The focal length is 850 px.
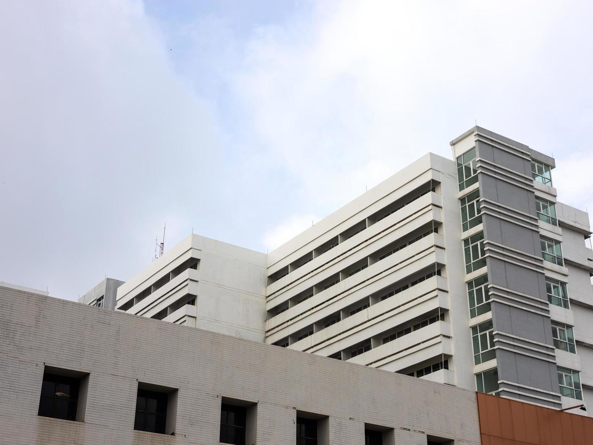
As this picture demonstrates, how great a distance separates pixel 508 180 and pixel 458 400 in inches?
1459

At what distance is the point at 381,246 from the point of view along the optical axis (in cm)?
7432

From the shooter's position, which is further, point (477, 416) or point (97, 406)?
point (477, 416)

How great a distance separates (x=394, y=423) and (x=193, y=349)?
10.0 metres

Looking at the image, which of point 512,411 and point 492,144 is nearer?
point 512,411

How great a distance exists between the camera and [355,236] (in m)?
78.2

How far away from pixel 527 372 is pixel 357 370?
33065mm

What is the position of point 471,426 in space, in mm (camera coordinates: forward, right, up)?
(38904, 8064, -9415)

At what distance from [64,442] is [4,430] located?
2.03 m

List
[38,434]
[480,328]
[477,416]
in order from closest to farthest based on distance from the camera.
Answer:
1. [38,434]
2. [477,416]
3. [480,328]

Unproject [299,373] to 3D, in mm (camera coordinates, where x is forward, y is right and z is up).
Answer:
(34721, 131, -6177)

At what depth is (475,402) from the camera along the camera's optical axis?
3962cm

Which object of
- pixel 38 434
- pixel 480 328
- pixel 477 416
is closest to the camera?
pixel 38 434

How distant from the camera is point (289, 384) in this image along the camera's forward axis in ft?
112

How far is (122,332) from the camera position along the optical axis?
30.9 m

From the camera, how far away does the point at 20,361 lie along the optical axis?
1116 inches

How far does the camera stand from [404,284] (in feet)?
237

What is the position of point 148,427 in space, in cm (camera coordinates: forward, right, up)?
(3101, -541, -749)

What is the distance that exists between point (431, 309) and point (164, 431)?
39222mm

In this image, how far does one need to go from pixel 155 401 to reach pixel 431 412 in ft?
43.1

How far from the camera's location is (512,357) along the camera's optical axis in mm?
64985

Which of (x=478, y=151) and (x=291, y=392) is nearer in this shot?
(x=291, y=392)

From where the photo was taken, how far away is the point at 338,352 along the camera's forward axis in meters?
76.6
